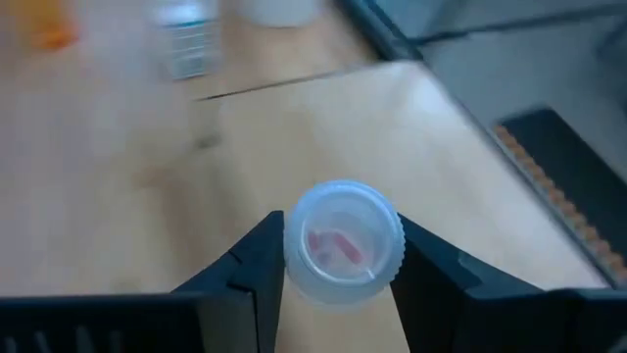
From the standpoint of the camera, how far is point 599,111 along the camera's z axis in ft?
4.86

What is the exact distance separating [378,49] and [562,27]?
2140 millimetres

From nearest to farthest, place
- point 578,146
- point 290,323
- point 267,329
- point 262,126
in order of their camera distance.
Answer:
point 267,329, point 290,323, point 262,126, point 578,146

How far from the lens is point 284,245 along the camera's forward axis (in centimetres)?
8.7

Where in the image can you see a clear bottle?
(342, 252)

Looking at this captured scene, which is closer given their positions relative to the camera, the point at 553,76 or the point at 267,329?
the point at 267,329

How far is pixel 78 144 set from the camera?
23.0 centimetres

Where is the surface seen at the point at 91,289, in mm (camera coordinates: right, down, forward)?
(-129, 65, 185)

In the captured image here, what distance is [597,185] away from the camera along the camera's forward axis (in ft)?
4.06

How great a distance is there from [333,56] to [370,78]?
0.09 meters

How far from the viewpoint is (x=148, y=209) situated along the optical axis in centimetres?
21.5

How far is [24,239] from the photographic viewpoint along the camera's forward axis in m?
0.19

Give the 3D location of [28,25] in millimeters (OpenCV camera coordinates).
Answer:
(-247, -133, 277)

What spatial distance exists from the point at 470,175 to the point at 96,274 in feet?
0.82

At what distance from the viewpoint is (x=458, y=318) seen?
61mm

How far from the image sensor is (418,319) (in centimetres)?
7.8

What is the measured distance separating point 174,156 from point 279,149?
3.52 inches

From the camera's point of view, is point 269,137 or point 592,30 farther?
point 592,30
